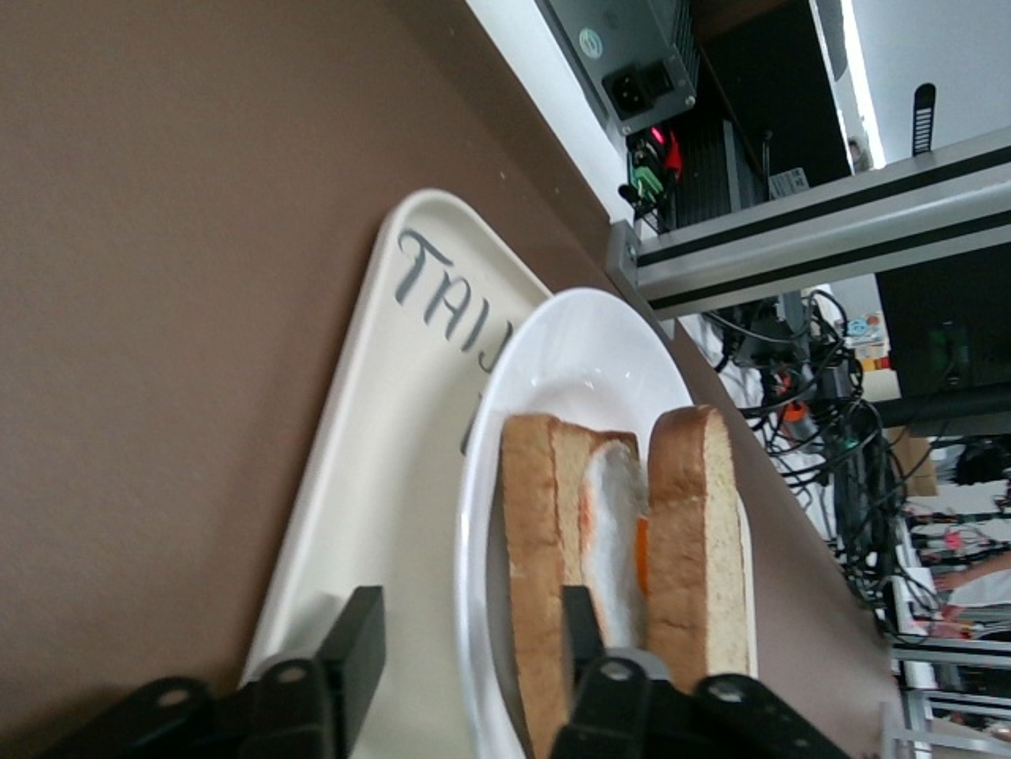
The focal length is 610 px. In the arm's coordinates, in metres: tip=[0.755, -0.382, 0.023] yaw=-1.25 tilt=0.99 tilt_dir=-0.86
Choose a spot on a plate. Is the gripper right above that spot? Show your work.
Plate: pixel (585, 362)
Spot straight below the gripper: (471, 618)
Offset right in the image ≈ 0.080 m
Offset up in the image ≈ 0.089 m
Image right, in the arm's axes = (cos(yaw), sin(yaw)) = (cos(-1.25), sin(-1.25)) = (0.315, -0.949)
Image up, in the arm's axes = (-sin(yaw), cos(yaw)) = (0.949, 0.315)
Move = offset right × image right + offset up × image up = 0.080 × (0.315, -0.949) + 0.089 × (0.949, 0.315) = (0.110, -0.048) m
New position = tip + move = (0.755, -0.382) + (0.110, -0.048) = (0.865, -0.430) m
Distance to move = √(0.110² + (-0.048)²) = 0.120 m
Lined up (within 0.02 m)? 0.120 ≥ 0.02, so no
